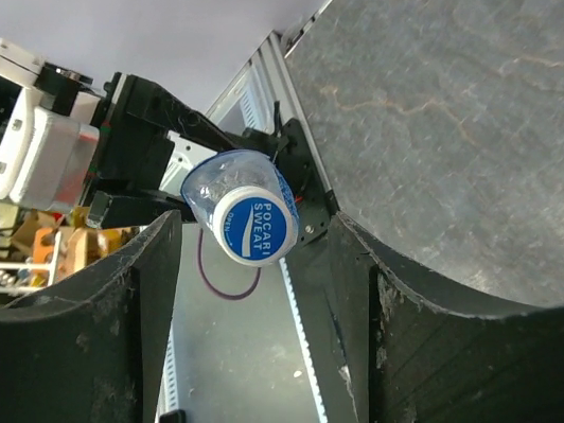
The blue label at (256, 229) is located 0.012 meters from the end effector's fingertips.
